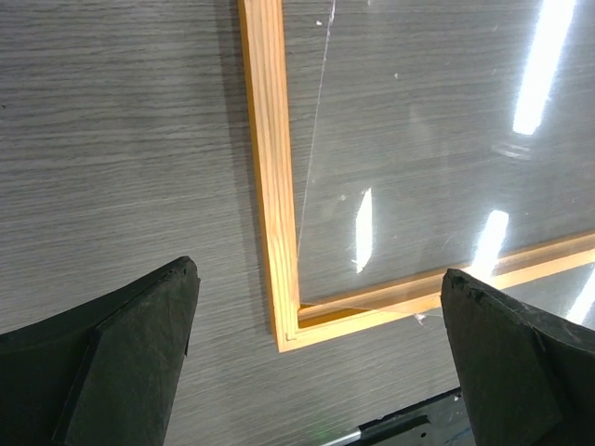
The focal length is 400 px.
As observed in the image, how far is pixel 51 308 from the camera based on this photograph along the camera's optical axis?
0.745 ft

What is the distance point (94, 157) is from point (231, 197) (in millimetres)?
71

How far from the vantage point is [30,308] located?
8.80 inches

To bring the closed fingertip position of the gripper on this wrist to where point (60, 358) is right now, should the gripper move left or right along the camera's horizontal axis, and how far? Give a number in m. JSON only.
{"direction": "left", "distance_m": 0.051}

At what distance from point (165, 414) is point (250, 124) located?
0.14 m

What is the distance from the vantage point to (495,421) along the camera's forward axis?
0.321 feet

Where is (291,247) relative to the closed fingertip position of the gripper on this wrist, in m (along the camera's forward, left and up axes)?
(0.092, 0.012, 0.004)

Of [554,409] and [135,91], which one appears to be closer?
[554,409]

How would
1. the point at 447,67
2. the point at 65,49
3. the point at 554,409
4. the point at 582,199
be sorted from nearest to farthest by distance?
the point at 554,409 → the point at 65,49 → the point at 447,67 → the point at 582,199

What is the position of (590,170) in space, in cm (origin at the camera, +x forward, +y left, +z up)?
(31.8, -24.7, 4.4)

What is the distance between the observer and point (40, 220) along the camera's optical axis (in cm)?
20.9

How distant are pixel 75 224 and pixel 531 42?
0.977 feet

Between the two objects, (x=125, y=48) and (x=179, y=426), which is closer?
(x=125, y=48)

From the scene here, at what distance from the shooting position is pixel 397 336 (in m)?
0.32

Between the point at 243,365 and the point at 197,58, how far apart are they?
0.647ft

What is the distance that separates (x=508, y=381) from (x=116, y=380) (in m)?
0.09

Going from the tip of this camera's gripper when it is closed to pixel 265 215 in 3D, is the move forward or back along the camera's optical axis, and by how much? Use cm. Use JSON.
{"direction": "forward", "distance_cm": 7.8}

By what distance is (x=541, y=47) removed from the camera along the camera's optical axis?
259 millimetres

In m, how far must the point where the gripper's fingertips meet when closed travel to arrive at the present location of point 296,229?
0.11

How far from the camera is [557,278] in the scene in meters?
0.36

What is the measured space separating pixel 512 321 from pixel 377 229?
186 millimetres

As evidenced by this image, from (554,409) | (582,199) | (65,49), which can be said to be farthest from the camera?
(582,199)

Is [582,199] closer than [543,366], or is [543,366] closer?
[543,366]

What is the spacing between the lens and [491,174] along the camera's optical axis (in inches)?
11.27

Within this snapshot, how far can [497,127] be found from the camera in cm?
27.3

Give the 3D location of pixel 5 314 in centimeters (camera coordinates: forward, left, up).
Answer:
(22.1, 15.2, -4.8)

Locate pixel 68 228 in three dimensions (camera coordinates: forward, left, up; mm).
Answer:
(214, 116, -3)
